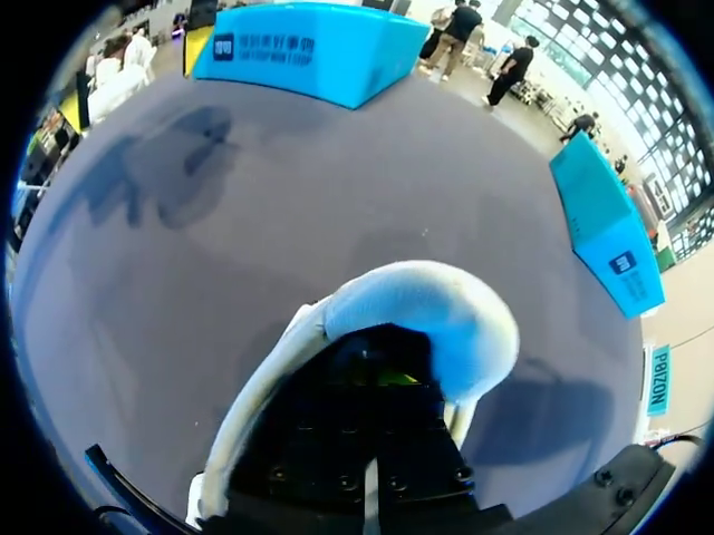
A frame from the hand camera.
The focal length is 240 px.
How far away from the viewer does the point at (206,416) sit?
4.1 inches
Find the distance between the point at (521,329) and the camera.
7.7 inches
For this image, determine the depth of the point at (424,251).
7.7 inches
5 inches: is the point at (311,86) farther than that from the camera? Return a boolean.
True
What's the camera depth reading for the point at (245,274)?
5.8 inches
What's the 3D distance the point at (206,416) to the point at (409,171)?
11.1 inches
what's the real distance the point at (424,251) to the point at (440,250)
0.7 inches
Please give distance of the point at (311,86) from the point at (245,274).
10.6 inches
